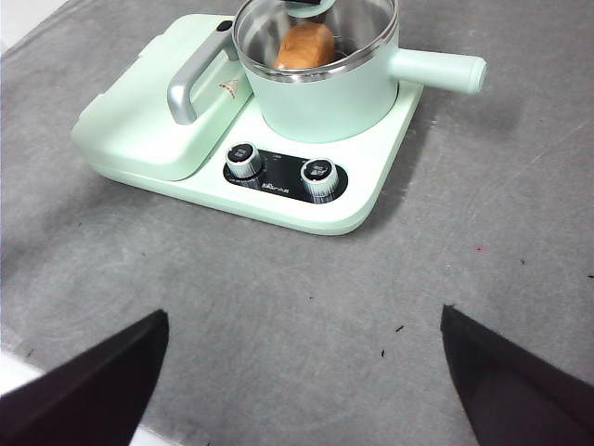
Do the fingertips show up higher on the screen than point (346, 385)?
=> Yes.
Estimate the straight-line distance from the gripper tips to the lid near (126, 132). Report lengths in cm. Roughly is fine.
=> 40 cm.
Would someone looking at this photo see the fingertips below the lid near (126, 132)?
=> Yes.
